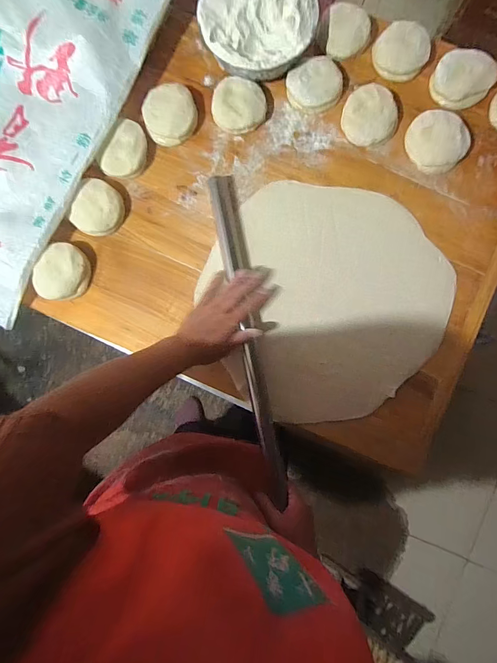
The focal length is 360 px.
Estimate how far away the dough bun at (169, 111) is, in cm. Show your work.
Opposite edges: (169, 83), (169, 147)
True span: about 11.4 cm
Span in pixels = 147 - 83 = 64 px
Distance = focal length * true span / span in pixels = 360 * 11.4 / 64 = 64.1 cm
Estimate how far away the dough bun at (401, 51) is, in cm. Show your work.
Opposite edges: (401, 20), (401, 82)
True span: about 10.9 cm
Span in pixels = 82 - 20 = 62 px
Distance = focal length * true span / span in pixels = 360 * 10.9 / 62 = 63.3 cm
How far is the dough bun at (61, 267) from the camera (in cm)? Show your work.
Opposite edges: (32, 271), (91, 271)
True span: about 10.2 cm
Span in pixels = 91 - 32 = 59 px
Distance = focal length * true span / span in pixels = 360 * 10.2 / 59 = 62.2 cm
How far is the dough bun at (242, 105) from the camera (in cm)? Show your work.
Opposite edges: (239, 77), (239, 135)
True span: about 10.4 cm
Span in pixels = 135 - 77 = 58 px
Distance = focal length * true span / span in pixels = 360 * 10.4 / 58 = 64.6 cm
